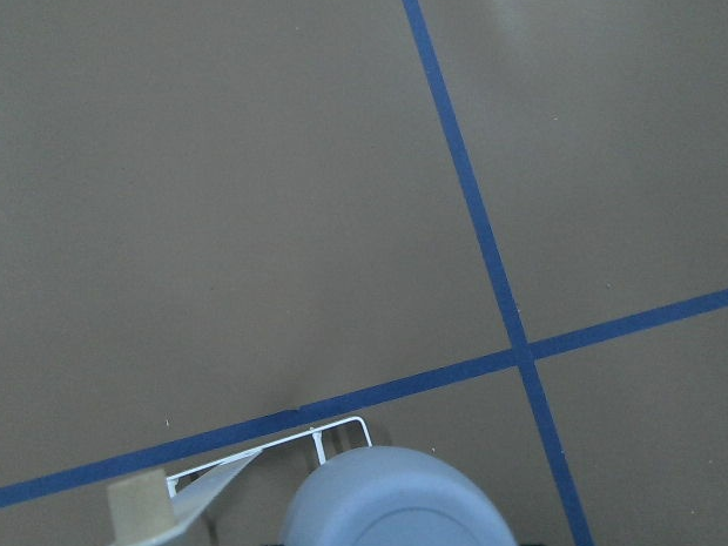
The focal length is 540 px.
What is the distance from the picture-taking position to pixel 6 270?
0.31 metres

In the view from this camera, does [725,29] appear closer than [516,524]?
No

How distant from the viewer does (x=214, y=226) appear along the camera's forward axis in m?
0.32

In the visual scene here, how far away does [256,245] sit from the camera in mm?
321

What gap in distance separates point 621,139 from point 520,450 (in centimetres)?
20.4

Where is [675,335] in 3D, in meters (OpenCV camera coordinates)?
(0.184, 0.037, 0.322)

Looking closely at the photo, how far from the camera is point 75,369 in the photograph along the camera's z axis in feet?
0.99

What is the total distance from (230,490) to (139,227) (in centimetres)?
15.8

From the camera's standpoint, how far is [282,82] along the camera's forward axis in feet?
1.12

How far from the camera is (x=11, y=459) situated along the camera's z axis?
290 mm

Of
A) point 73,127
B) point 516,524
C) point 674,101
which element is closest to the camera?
point 516,524

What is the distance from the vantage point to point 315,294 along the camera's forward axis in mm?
316

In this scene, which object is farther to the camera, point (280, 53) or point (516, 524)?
point (280, 53)

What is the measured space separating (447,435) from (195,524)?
5.63 inches

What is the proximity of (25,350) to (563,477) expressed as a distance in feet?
1.01

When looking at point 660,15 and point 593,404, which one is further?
point 660,15

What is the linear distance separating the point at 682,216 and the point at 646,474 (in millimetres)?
157

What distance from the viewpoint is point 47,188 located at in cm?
32.2

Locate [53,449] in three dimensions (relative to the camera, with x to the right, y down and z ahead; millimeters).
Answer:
(-167, 95, 292)

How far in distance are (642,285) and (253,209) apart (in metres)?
0.24

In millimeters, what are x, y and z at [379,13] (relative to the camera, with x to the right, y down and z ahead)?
(10, -170, 357)

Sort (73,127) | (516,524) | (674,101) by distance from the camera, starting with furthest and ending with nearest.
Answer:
(674,101) > (73,127) > (516,524)

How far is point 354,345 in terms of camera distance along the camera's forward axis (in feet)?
1.02
